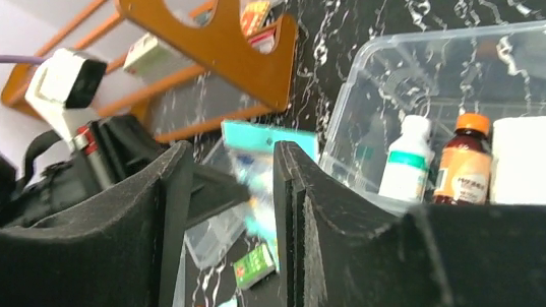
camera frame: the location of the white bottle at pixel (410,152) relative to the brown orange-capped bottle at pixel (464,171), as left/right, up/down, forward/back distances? 3.1cm to the left, 1.1cm up, 4.8cm forward
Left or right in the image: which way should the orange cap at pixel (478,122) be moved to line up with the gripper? left
